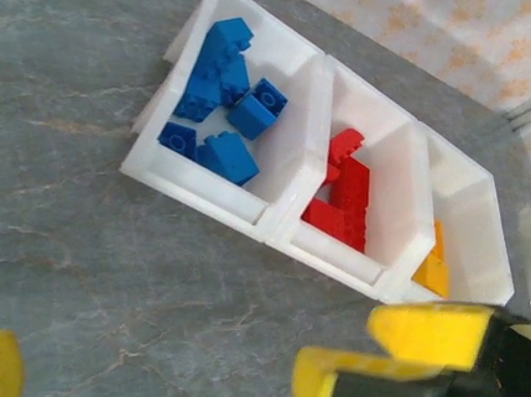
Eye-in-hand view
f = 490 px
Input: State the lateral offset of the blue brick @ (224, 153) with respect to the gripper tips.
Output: left 2.5 cm
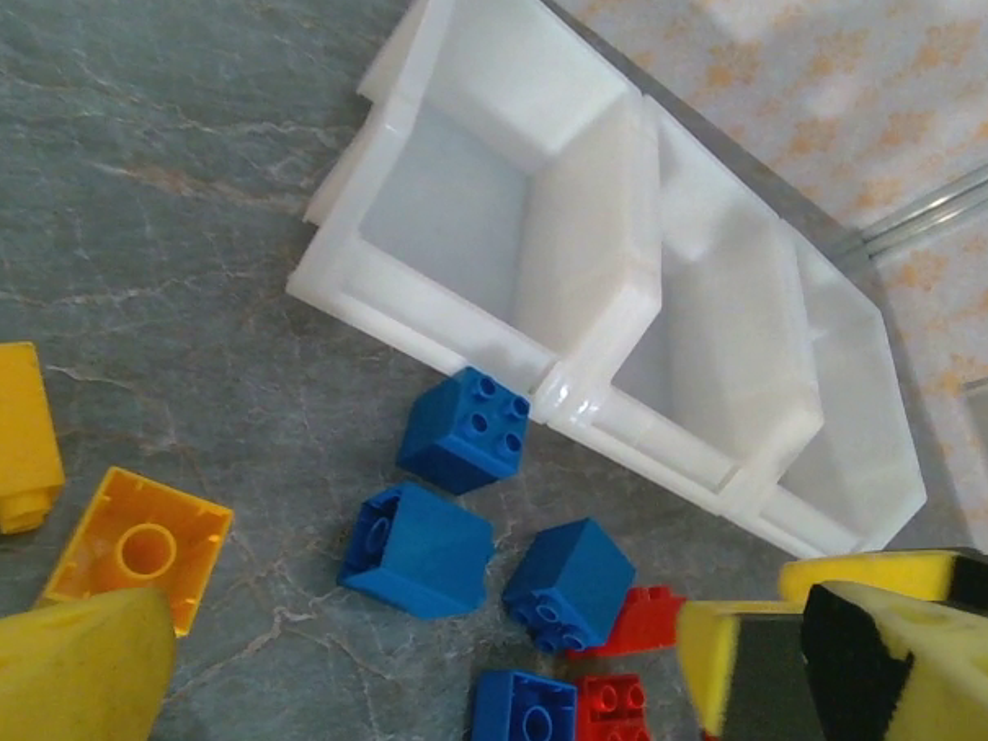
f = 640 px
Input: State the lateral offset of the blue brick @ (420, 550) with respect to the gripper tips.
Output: left 2.0 cm
